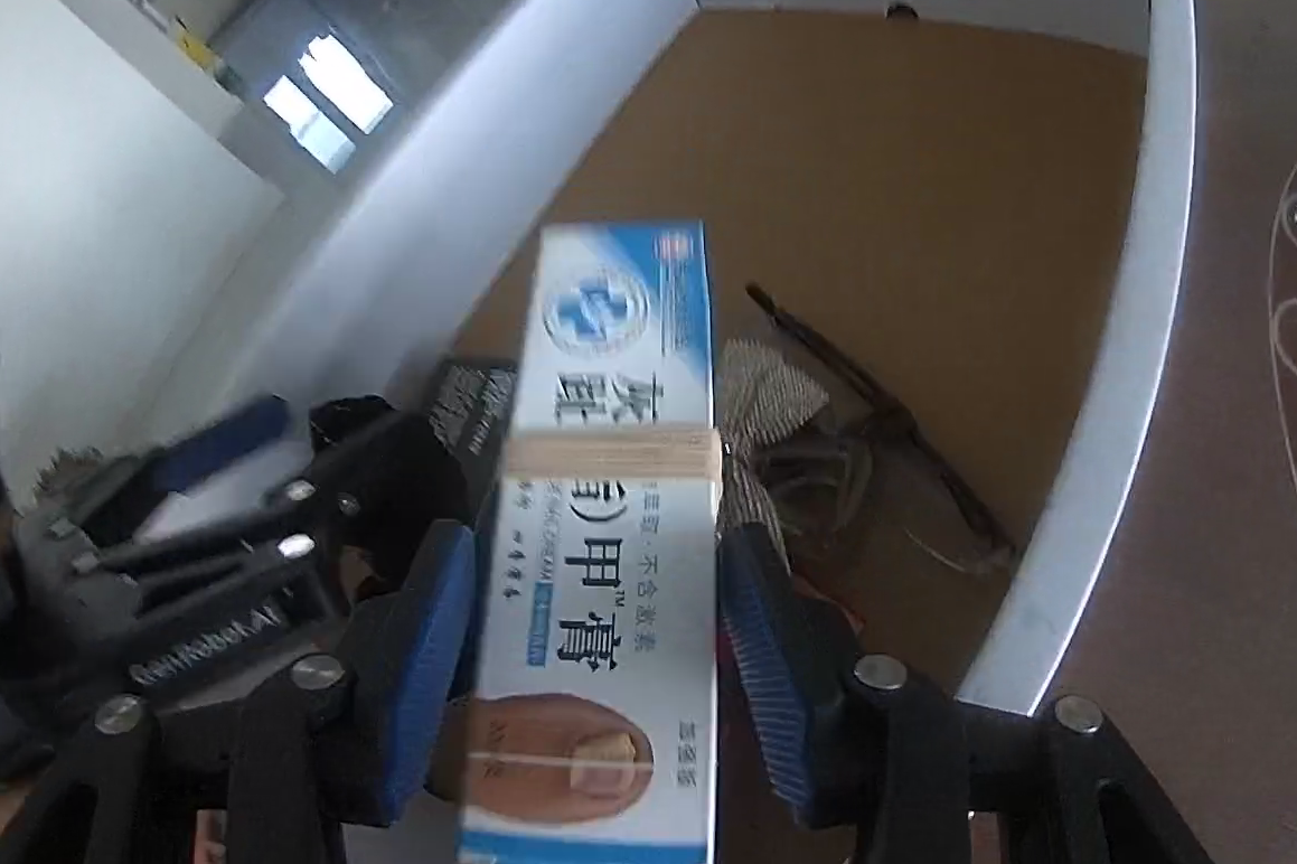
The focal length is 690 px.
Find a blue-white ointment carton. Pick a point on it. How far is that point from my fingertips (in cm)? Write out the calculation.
Where the fingertips would meet: pixel (594, 559), depth ≈ 12.9 cm
Blue-white ointment carton: pixel (612, 527), depth ≈ 11.7 cm
Forward = object depth - fingertip depth = 11.7 - 12.9 = -1.2 cm
Right of the fingertips ≈ 0.3 cm
Down from the fingertips ≈ -0.9 cm
Distance = √(forward² + right² + down²) = √((-1.2)² + 0.3² + (-0.9)²) = 1.5 cm
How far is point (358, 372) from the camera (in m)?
0.307
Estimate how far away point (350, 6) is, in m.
2.998
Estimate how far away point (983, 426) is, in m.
0.210
